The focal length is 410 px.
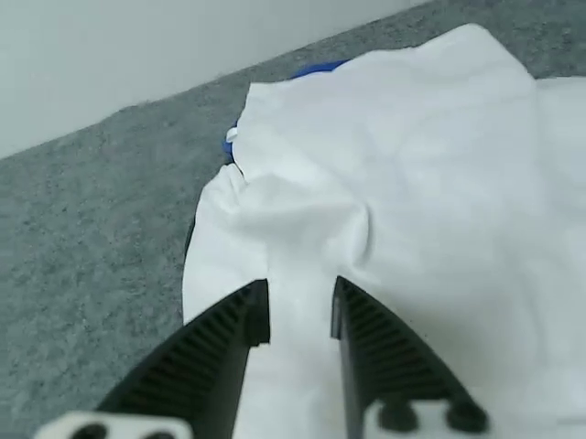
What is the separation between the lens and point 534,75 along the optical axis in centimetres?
33.1

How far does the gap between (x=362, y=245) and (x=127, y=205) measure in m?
0.231

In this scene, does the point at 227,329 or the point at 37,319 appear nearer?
the point at 227,329

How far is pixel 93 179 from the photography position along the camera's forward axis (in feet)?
1.261

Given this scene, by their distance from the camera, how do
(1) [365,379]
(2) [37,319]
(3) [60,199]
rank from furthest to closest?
(3) [60,199] → (2) [37,319] → (1) [365,379]

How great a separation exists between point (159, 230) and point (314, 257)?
162 mm

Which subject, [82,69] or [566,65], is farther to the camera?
[82,69]

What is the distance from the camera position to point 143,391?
0.279 feet

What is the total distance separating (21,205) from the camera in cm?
38.7

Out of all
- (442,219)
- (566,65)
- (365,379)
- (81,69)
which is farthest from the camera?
(81,69)

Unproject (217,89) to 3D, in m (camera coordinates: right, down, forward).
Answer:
(-0.078, -0.139, 0.437)

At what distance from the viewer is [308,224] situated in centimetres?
20.5

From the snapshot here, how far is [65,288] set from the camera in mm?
304

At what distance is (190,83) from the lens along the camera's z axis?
450 mm

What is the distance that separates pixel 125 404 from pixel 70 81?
1.400 ft

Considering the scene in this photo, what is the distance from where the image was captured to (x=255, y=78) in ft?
1.422

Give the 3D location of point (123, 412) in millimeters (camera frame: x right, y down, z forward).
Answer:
(-32, 36, 78)

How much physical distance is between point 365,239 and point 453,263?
40 millimetres

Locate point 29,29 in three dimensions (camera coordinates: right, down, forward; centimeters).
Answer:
(-24.2, -17.6, 38.1)

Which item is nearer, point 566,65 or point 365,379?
point 365,379

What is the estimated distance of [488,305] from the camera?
0.566ft

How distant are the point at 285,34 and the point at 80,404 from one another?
0.382m
